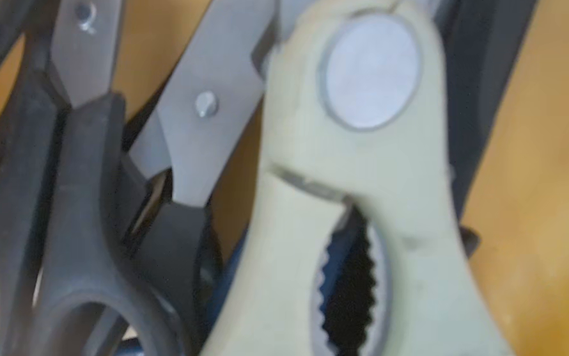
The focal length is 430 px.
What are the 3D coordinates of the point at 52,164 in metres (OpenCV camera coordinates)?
(-0.042, -0.003, 0.072)

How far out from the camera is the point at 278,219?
68 mm

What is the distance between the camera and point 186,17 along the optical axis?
8.8 centimetres

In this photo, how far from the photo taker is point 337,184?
0.070m

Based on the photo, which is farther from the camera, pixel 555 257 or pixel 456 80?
pixel 555 257

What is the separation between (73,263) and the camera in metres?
0.070

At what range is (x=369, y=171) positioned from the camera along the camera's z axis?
0.070 meters

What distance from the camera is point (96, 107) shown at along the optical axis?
7.3 cm

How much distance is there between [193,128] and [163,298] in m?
0.031

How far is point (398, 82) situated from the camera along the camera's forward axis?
7.0cm

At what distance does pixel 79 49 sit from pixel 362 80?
0.047 m

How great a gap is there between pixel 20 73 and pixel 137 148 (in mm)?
25

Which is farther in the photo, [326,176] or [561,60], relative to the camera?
[561,60]

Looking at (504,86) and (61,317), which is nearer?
(61,317)

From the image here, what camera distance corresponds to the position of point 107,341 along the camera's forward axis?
0.081 metres

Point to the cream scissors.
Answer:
(354, 261)

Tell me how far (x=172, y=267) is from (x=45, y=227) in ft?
0.083

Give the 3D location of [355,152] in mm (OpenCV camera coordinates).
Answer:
(9, -3, 70)
